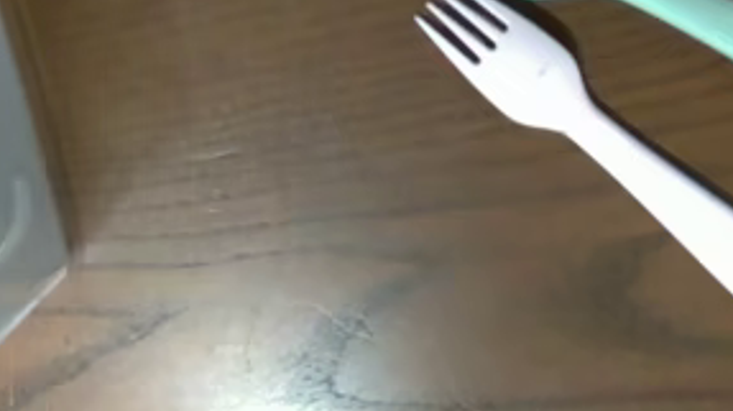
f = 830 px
> The surface at (506, 236) is how far from the camera?
~0.262 m
> Depth to the surface at (11, 172), please.
~0.251 m
> Estimate depth: the surface at (550, 223).
~0.261 m
> Along the viewing direction, how far away is the surface at (47, 299)?
~0.272 m
> How far from the camera would you say the surface at (6, 381) is?
~0.279 m
> How far back from the lens is the surface at (144, 215)?
~0.266 m
> what's the real distance the surface at (11, 172) to the surface at (6, 381)
~0.076 m
> I want to know how far the surface at (197, 95) is from the surface at (550, 223).
~0.117 m
